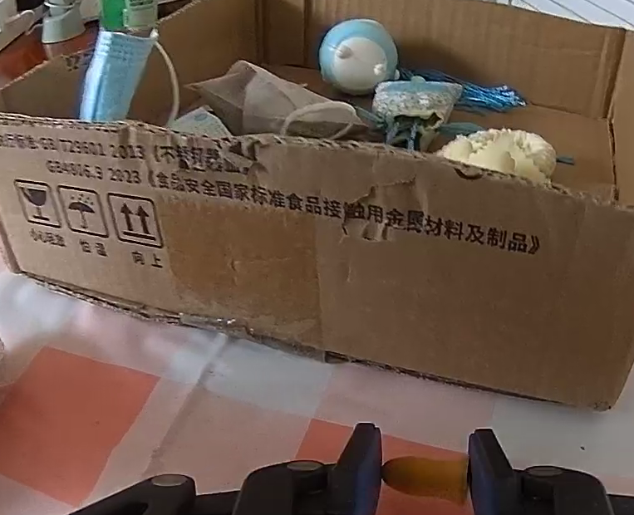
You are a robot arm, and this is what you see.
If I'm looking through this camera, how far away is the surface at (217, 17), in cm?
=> 36.7
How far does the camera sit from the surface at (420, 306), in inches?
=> 7.1
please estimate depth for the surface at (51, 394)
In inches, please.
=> 8.0
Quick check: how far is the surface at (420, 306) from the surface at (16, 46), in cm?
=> 80.5
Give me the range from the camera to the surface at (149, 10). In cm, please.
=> 70.0
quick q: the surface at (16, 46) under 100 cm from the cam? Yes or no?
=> Yes
